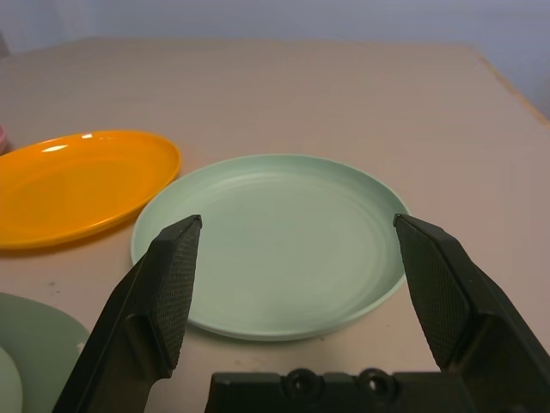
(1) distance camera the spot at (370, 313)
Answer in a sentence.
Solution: Looking through the camera, the spot at (370, 313) is about 0.197 m away.
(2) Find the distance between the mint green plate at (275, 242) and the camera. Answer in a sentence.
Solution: The mint green plate at (275, 242) is at a depth of 0.243 m.
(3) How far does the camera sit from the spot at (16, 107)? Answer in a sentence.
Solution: The image puts the spot at (16, 107) at a depth of 0.484 m.
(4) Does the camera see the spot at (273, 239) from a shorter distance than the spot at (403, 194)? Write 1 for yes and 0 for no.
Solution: 1
